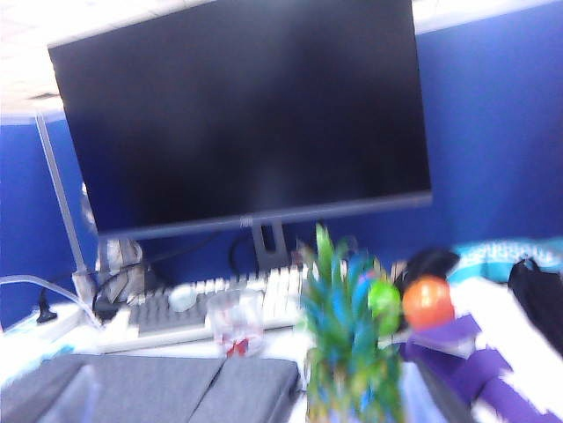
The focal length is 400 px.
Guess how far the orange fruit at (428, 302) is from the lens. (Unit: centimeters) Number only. 53.0
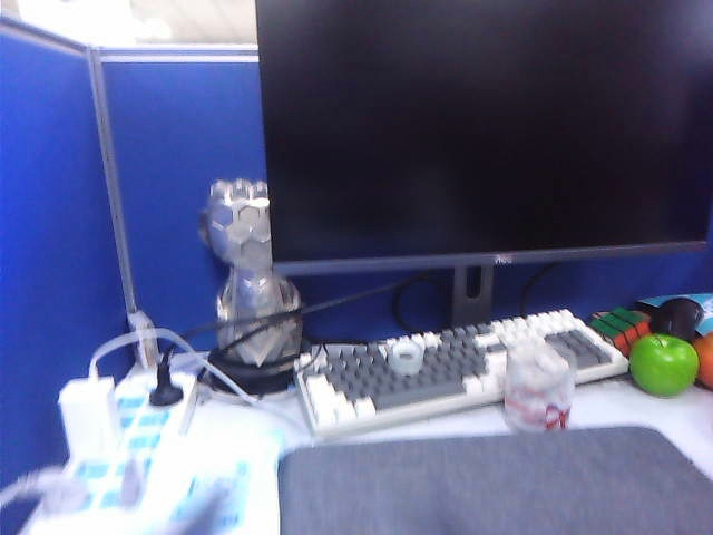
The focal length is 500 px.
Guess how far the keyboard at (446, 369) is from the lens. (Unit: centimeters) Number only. 66.1
